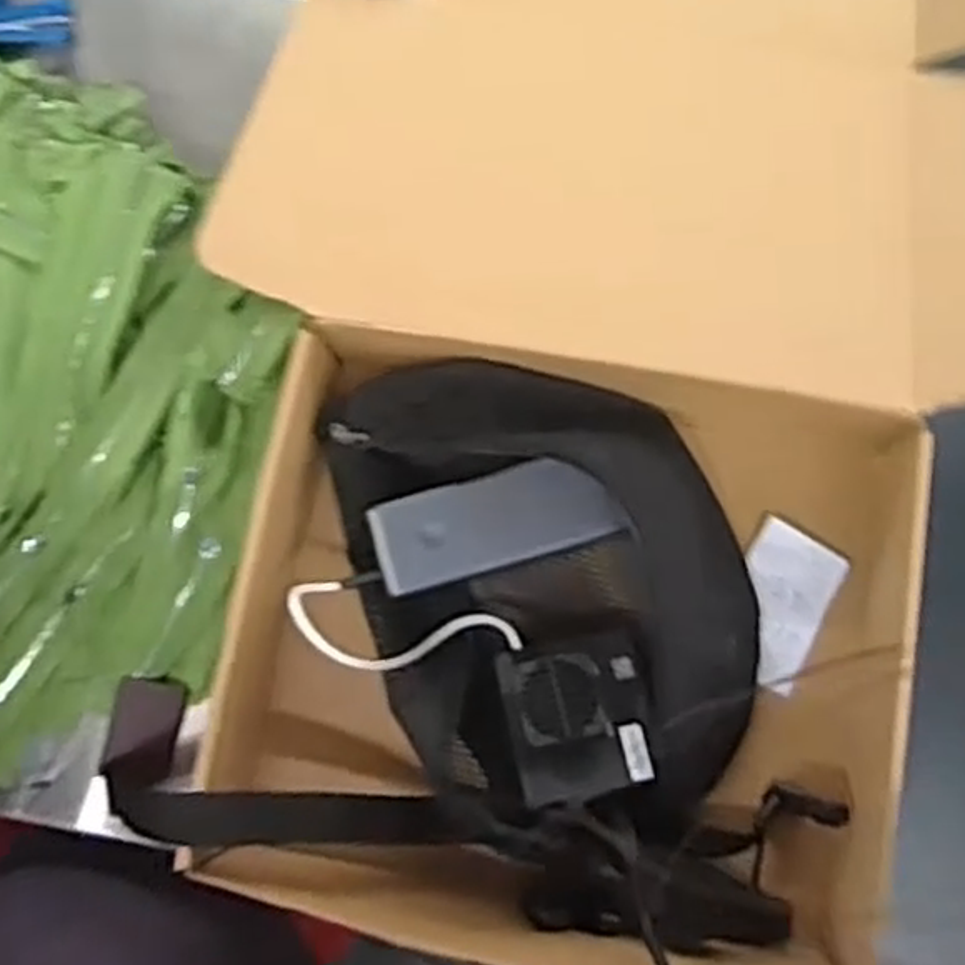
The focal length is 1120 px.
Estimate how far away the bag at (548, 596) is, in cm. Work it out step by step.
Opposite edges: (520, 370), (520, 813)
True size ~ 22.9 cm
Size in pixels = 813 - 370 = 443 px
Depth = focal length * true size / size in pixels = 1120 * 22.9 / 443 = 57.9 cm
